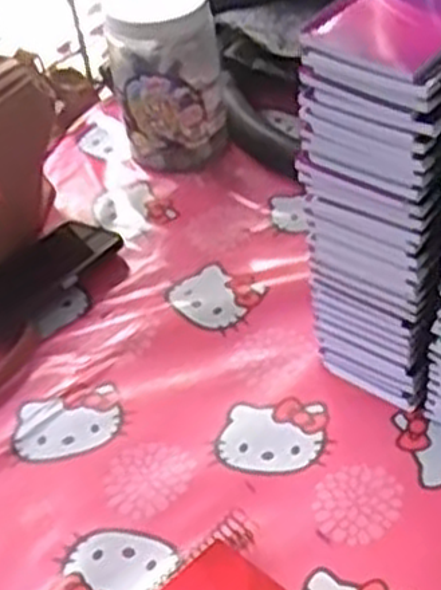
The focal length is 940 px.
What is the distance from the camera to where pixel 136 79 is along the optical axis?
0.914m

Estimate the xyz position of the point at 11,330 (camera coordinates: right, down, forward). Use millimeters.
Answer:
(-167, 30, 788)

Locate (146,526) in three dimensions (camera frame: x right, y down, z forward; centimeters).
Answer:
(-5.2, 16.4, 66.8)

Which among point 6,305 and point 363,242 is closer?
point 363,242

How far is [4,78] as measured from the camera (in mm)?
846

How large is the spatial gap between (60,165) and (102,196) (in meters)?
0.068

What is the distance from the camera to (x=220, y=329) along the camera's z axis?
0.799 metres

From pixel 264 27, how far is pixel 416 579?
57.8 centimetres

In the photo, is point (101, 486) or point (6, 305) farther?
point (6, 305)

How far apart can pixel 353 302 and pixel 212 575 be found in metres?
0.227

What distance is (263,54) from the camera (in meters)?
0.974

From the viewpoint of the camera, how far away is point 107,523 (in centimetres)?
66.8

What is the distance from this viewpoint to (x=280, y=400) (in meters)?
0.735

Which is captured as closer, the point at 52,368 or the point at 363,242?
the point at 363,242

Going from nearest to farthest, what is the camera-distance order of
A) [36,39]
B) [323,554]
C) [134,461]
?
[323,554] → [134,461] → [36,39]

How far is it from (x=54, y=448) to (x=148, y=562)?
0.132 m

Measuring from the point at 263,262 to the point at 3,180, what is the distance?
231 mm

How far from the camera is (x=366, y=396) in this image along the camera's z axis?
72.6 cm

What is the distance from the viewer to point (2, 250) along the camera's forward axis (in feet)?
2.926

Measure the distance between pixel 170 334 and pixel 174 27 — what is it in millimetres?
298

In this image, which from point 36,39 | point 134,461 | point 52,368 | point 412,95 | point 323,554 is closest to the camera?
point 412,95

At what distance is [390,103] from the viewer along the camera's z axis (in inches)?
22.03

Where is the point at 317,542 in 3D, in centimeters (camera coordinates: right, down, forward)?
(6.6, 17.1, 63.9)
